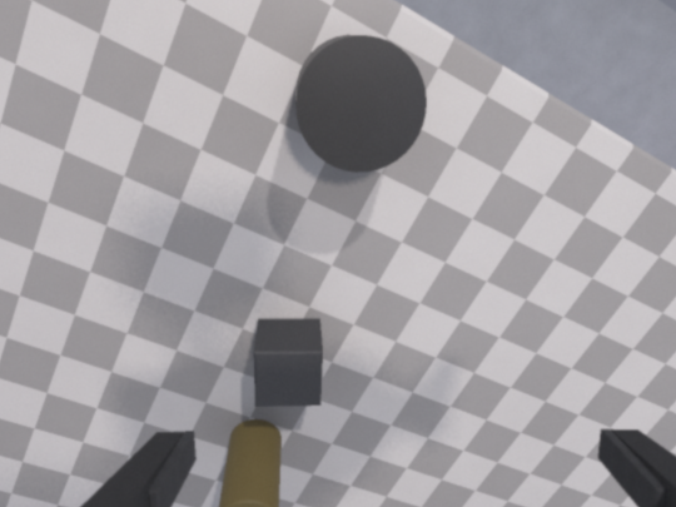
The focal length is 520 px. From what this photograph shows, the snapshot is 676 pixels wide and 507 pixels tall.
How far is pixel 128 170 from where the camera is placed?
0.208 metres

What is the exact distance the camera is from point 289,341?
0.221 meters

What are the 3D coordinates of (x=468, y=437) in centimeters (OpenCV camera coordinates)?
(7.1, 10.0, 27.6)

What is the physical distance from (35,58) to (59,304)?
0.332ft

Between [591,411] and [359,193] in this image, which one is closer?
[359,193]

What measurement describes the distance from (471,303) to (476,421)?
73mm

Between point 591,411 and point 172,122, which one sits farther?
point 591,411

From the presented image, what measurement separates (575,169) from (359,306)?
0.367 ft

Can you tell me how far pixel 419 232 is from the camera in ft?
0.746

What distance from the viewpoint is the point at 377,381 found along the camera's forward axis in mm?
257

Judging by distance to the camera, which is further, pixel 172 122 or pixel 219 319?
pixel 219 319

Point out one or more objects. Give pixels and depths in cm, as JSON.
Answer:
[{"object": "cube", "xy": [288, 362], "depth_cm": 21.5}, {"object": "cylinder", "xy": [359, 103], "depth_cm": 16.8}]

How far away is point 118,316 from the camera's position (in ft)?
0.762

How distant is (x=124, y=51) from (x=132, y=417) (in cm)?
16.8

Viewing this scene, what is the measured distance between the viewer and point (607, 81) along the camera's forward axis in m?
1.091

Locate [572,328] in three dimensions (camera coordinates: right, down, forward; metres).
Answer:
(0.117, 0.038, 0.254)

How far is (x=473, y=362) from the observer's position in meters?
0.257

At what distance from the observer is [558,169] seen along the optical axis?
0.221 metres
